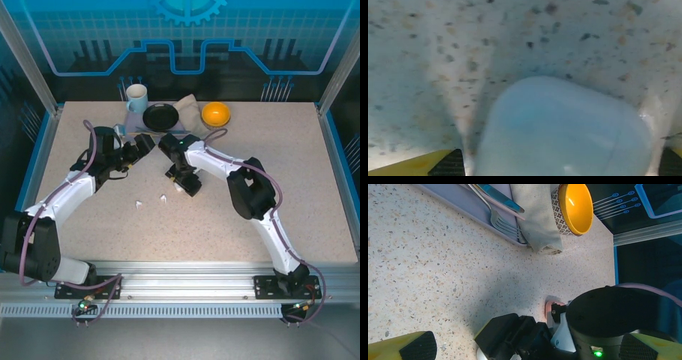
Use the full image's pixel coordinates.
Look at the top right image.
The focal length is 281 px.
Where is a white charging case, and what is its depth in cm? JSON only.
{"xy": [560, 157], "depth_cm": 7.7}
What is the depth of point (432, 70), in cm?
8.3
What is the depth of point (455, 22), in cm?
7.5
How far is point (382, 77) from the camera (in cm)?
8.6
